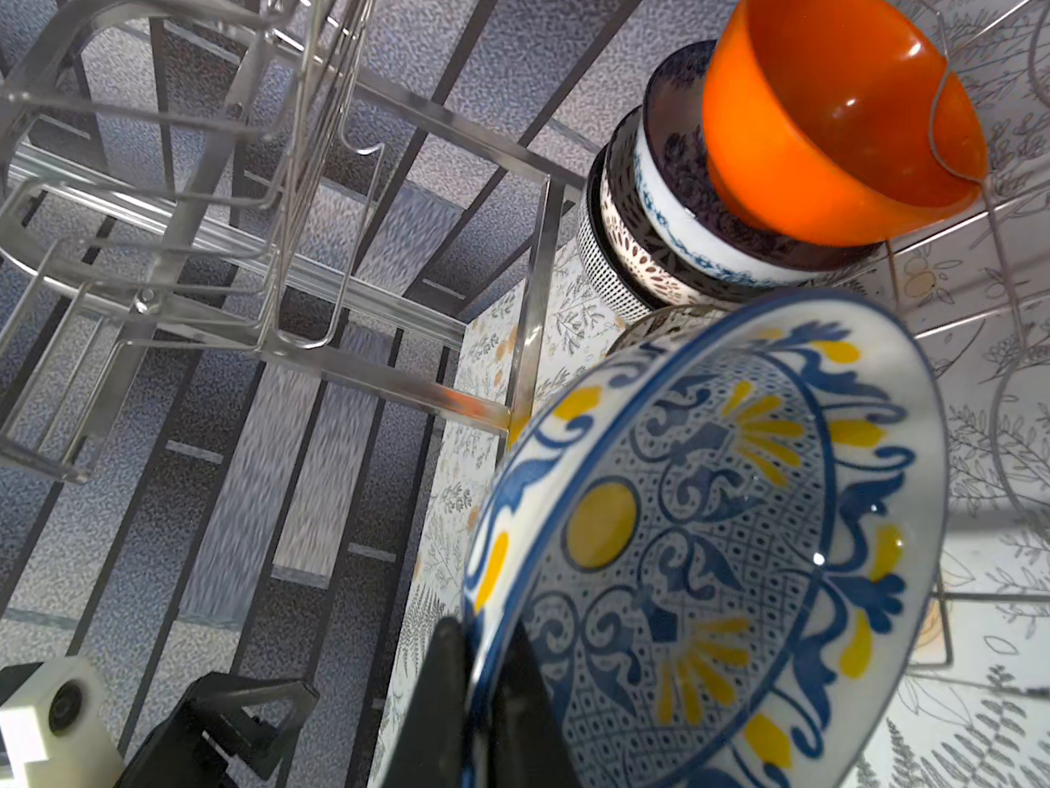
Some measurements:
Pulling the blue-and-yellow floral bowl at (709, 538) to centre it in the picture: is the leading edge its left or right side?
Left
Would a small pan to the right move the orange bowl at (827, 71) closer to the edge of the picture?
No
